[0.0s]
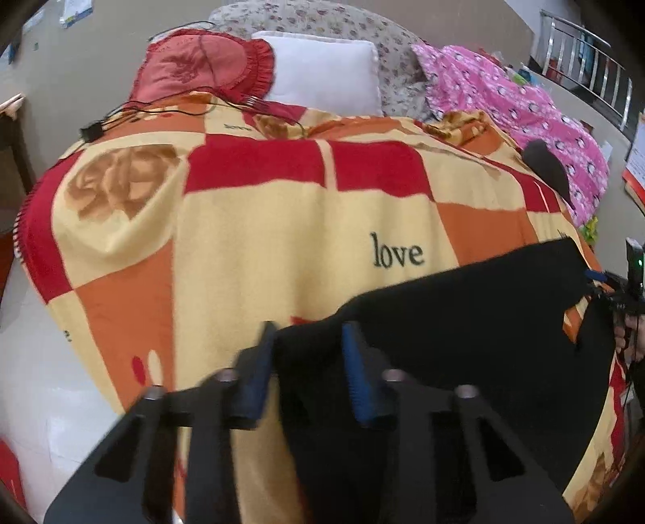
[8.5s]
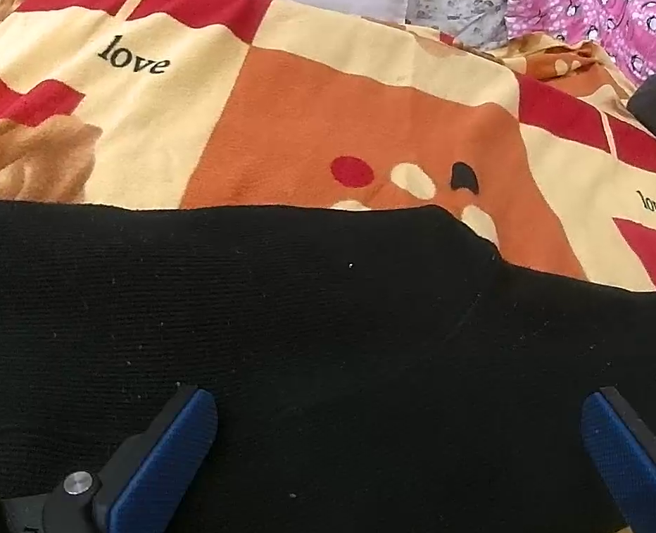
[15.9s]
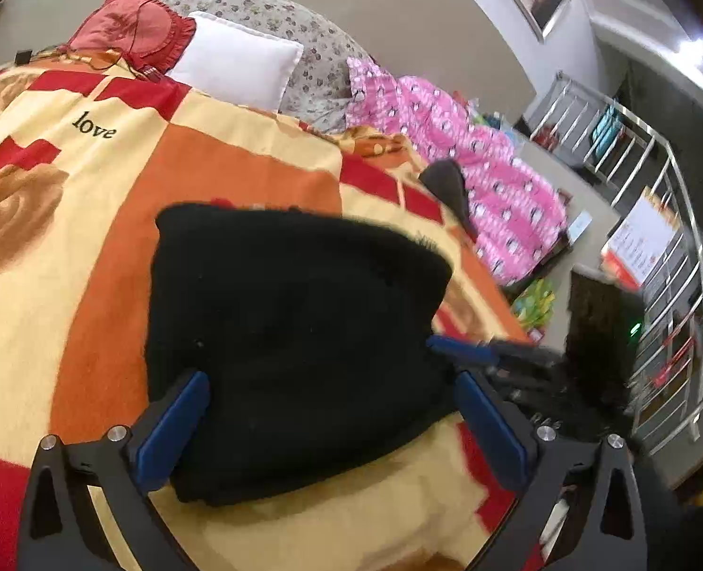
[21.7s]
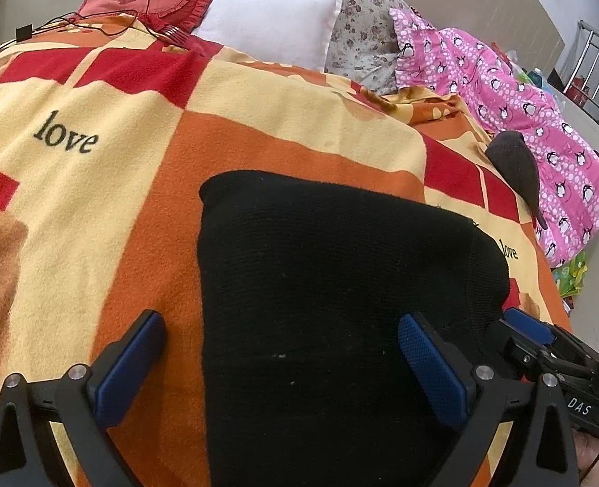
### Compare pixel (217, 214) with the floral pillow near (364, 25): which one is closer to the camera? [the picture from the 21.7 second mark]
pixel (217, 214)

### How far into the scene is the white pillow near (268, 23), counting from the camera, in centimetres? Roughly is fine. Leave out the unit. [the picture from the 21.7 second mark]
53

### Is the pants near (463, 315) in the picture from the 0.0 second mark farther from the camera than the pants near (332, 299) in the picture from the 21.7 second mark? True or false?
true

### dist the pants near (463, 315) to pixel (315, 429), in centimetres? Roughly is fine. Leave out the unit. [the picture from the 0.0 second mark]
13

